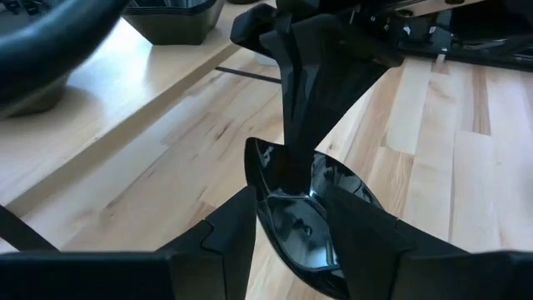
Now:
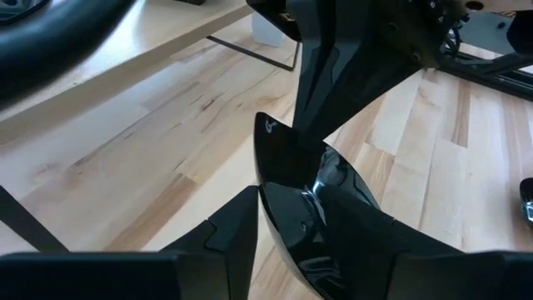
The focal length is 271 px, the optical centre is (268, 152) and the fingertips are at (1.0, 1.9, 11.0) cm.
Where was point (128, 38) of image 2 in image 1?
[139, 88]
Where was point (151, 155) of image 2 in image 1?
[174, 188]
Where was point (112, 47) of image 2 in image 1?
[125, 99]
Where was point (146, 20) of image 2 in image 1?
[154, 67]
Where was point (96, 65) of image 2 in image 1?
[113, 118]
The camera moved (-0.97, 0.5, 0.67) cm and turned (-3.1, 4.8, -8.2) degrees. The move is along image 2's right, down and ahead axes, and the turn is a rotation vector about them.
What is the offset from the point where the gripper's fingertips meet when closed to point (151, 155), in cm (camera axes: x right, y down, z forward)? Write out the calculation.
In image 1: (174, 188)
Lens distortion: small
Without the rotation = (174, 188) rotated by (3.1, -4.8, 8.2) degrees = (145, 158)
Disparity in x = 145 − 151 = -6 px, too small to triangulate
Depth ≈ 30.9 cm
Right of the camera = (x − centre x) × depth ÷ focal length = (151 − 268) × 30.9 ÷ 271 = -13.3 cm
Down from the camera = (y − centre y) × depth ÷ focal length = (155 − 152) × 30.9 ÷ 271 = 0.3 cm
From the fingertips = (right, down, depth) − fingertips = (-13.3, 0.3, 30.9) − (1.0, 1.9, 11.0) = (-14.3, -1.6, 19.9) cm
Is that point where the fingertips would close? no
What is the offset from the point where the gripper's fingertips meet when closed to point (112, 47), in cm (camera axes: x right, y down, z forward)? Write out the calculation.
In image 1: (125, 99)
Lens distortion: small, but the point shifts too little to triangulate reliably
Depth ≈ 18.3 cm
Right of the camera ≈ -10.7 cm
Down from the camera ≈ -7.2 cm
From the fingertips = (right, down, depth) − fingertips = (-10.7, -7.2, 18.3) − (1.0, 1.9, 11.0) = (-11.7, -9.1, 7.3) cm
Is that point where the fingertips would close? no
